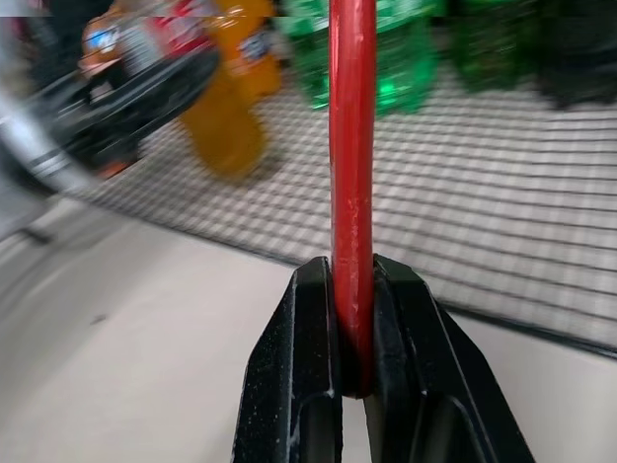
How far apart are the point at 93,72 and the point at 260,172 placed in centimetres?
13.5

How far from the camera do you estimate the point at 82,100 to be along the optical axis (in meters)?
0.195

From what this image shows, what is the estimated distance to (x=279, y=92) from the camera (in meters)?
0.404

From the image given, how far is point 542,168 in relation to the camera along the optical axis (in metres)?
0.226

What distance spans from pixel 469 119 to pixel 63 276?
0.313m

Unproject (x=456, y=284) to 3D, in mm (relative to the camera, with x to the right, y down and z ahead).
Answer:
(71, 25, 185)

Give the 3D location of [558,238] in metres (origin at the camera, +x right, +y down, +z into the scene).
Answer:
(0.122, 0.003, 0.189)

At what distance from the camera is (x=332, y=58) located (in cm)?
7.2

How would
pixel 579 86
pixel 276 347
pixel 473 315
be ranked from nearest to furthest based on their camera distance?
1. pixel 276 347
2. pixel 473 315
3. pixel 579 86

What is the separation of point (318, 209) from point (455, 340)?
0.191 meters

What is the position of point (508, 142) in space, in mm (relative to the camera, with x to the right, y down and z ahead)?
(130, -58, 251)

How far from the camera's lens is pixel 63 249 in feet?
0.982

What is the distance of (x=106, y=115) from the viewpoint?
19.6cm

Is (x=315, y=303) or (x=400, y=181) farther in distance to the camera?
(x=400, y=181)

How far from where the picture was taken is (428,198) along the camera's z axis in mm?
232

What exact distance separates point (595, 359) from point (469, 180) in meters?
0.121

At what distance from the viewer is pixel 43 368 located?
0.214m

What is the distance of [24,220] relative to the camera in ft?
0.799

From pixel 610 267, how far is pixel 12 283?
372mm

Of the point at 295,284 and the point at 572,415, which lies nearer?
the point at 295,284

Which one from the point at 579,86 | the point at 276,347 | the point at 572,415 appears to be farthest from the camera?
the point at 579,86

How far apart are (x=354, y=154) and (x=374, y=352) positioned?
3.5 cm
